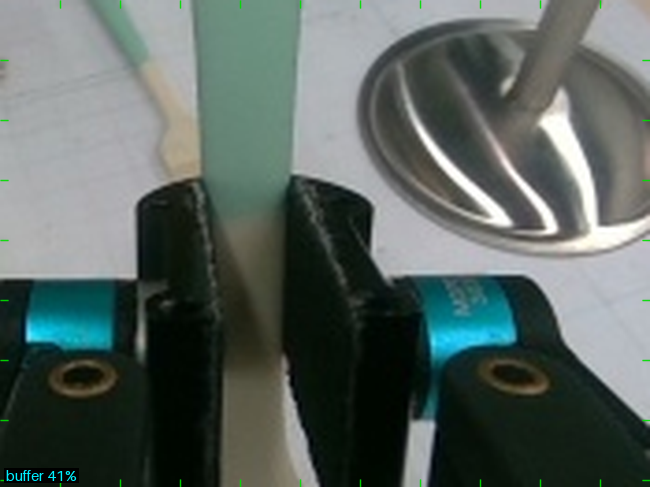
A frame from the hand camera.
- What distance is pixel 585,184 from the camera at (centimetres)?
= 37.6
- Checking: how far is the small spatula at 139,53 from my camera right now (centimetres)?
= 39.5
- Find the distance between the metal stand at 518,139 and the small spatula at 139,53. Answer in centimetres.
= 18.4
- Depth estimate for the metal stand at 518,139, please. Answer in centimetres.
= 38.4
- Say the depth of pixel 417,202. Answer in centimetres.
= 36.5
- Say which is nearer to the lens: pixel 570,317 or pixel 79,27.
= pixel 570,317
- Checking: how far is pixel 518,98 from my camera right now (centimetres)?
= 38.6
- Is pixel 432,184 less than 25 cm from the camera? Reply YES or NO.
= NO
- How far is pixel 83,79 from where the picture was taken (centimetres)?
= 38.5
